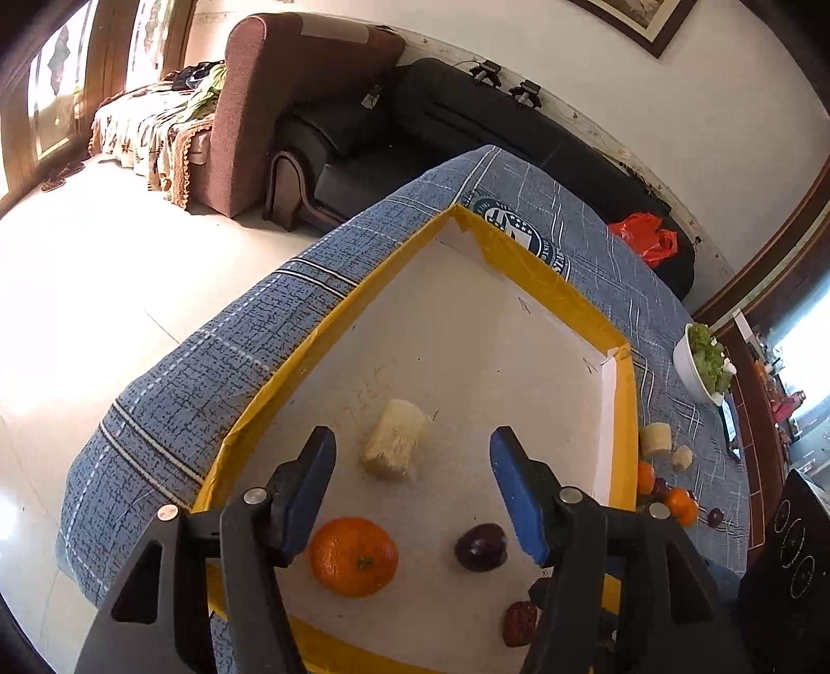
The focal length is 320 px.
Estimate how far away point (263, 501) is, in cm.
6.9
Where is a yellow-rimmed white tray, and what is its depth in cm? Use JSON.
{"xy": [566, 301], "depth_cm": 28.4}
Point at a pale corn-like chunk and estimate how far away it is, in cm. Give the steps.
Location: (396, 441)
Opposite edges: (372, 430), (415, 449)
Apparent size = √((415 - 372)² + (449 - 430)²) = 47 px
Actual size ≈ 2.2 cm
Depth = focal length × actual size / apparent size = 320 × 2.2 / 47 = 15.0 cm
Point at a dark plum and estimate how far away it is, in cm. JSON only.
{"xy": [481, 547], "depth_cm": 13.5}
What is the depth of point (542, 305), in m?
0.297
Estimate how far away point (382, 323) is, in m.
0.205
